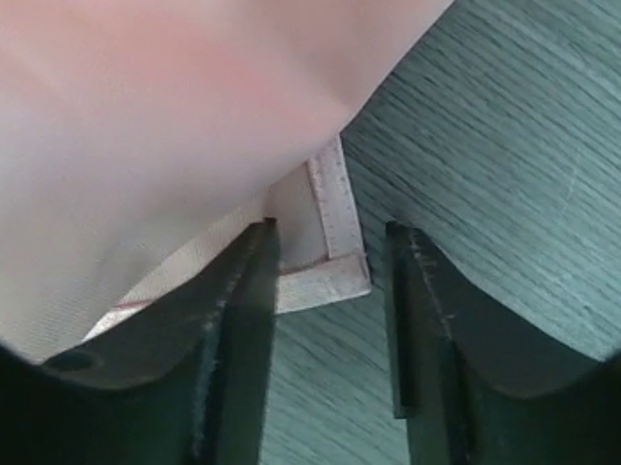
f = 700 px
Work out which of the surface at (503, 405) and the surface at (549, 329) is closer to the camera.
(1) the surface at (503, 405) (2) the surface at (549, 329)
1
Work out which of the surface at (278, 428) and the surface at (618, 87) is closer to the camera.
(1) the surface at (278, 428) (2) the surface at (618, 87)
2
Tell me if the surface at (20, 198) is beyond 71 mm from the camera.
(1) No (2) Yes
2
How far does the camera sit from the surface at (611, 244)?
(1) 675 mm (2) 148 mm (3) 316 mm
2
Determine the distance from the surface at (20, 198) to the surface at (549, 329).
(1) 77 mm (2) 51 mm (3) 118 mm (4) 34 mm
3
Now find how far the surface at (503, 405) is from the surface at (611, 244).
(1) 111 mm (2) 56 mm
1
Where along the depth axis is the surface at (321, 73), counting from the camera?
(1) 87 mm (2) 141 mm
2
